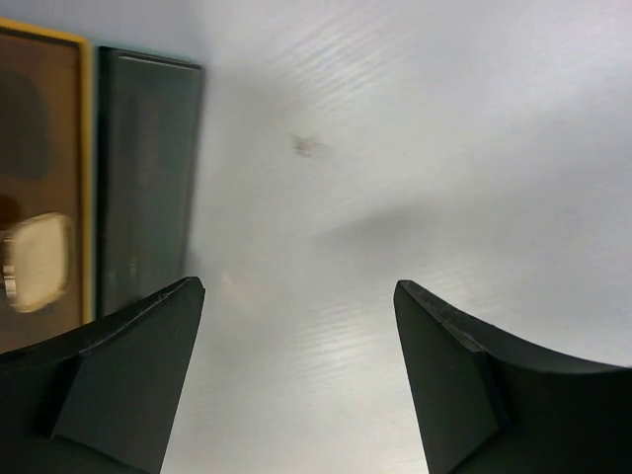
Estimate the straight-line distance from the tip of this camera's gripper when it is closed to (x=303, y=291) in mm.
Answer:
108

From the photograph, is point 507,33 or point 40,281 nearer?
point 40,281

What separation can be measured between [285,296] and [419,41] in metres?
0.170

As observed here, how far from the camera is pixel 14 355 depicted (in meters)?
0.075

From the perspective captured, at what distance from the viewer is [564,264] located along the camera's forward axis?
0.208 metres

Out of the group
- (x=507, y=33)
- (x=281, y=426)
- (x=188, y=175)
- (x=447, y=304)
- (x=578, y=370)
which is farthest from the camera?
(x=281, y=426)

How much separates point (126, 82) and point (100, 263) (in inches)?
3.29

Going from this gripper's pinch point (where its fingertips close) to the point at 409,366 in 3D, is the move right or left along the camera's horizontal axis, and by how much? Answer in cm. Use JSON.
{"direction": "right", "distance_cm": 3.8}

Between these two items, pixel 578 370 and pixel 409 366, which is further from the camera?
pixel 409 366

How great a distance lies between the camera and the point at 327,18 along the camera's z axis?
199mm

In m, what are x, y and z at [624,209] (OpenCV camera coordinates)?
(0.157, -0.017, 0.192)

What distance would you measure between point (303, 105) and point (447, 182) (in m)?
0.091

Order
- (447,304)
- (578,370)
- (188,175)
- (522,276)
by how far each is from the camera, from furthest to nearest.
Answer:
1. (188,175)
2. (522,276)
3. (447,304)
4. (578,370)

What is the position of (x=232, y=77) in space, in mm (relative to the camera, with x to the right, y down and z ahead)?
(-46, -96, 222)

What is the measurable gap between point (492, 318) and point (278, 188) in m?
0.150

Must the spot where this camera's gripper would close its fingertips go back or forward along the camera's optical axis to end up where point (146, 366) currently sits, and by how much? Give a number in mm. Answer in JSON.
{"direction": "back", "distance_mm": 49}

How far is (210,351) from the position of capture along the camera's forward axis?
29.6 cm

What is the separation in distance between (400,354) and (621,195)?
15.0 cm

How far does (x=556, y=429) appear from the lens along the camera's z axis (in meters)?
0.056

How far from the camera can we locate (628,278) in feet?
0.662

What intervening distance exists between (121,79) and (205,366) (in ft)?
0.717

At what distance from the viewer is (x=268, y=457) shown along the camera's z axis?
1.043 feet

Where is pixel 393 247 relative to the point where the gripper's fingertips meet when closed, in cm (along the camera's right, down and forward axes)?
(5.4, -1.4, 8.1)

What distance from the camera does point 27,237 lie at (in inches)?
5.39

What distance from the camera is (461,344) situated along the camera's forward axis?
0.280 feet

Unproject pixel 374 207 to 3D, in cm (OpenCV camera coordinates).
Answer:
(3.6, -2.1, 22.6)

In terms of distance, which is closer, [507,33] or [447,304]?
[447,304]
